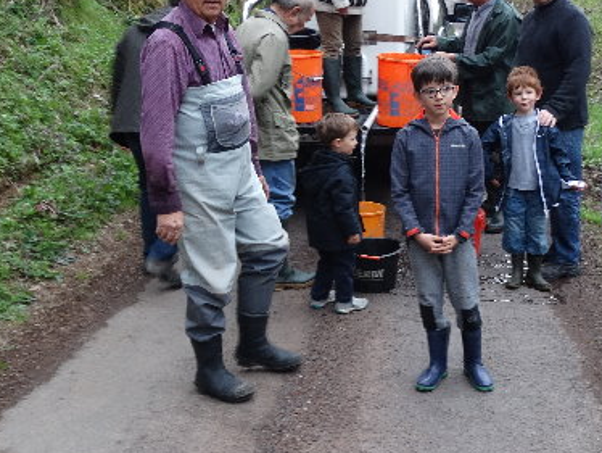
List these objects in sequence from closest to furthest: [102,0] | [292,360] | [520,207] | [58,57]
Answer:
1. [292,360]
2. [520,207]
3. [58,57]
4. [102,0]

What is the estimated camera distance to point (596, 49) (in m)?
17.7

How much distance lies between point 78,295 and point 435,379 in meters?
2.95

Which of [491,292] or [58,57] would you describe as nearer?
[491,292]

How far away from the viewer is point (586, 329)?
601 centimetres

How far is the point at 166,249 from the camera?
699cm

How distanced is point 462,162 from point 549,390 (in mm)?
1441

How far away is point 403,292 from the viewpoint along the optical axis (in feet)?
22.4

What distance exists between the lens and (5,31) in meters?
10.5

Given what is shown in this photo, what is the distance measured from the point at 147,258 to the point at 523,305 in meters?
2.91

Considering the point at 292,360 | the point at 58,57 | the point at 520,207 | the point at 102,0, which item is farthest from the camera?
the point at 102,0

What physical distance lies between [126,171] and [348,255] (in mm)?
3539

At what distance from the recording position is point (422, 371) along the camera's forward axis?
17.9 feet

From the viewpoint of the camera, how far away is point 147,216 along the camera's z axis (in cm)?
707

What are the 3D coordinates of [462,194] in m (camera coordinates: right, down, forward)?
(0.93, -0.19, 5.08)

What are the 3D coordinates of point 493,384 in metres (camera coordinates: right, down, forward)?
(1.14, 0.93, 5.20)

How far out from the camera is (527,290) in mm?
6724

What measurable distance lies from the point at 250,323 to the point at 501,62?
326 cm

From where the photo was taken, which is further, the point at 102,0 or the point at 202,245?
the point at 102,0

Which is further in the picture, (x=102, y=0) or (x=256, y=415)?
(x=102, y=0)

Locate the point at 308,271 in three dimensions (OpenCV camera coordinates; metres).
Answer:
(0.07, 0.37, 7.31)

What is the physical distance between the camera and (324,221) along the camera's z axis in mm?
6140

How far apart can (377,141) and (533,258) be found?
79.4 inches
